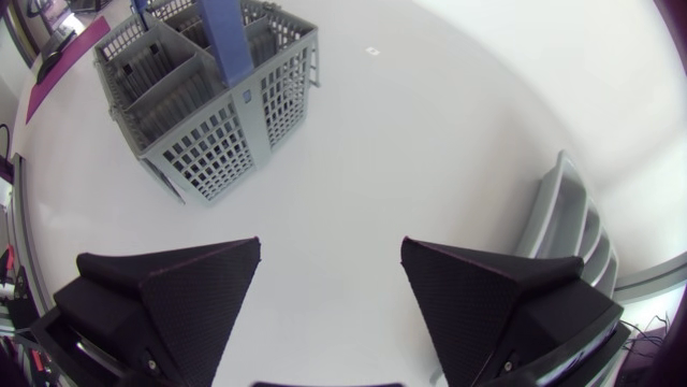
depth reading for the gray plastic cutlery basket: 14.2 cm
